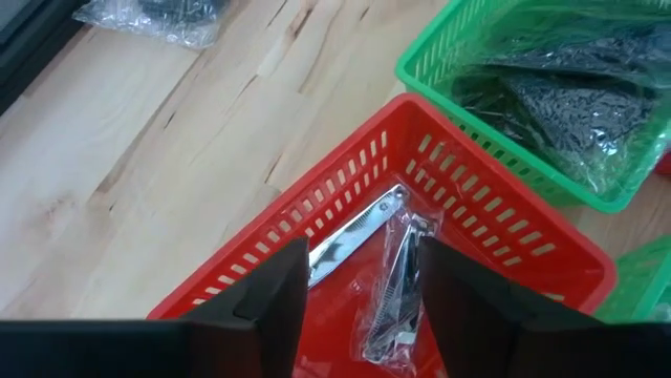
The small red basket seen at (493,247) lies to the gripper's right.
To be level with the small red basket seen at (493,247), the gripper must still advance six centimetres.
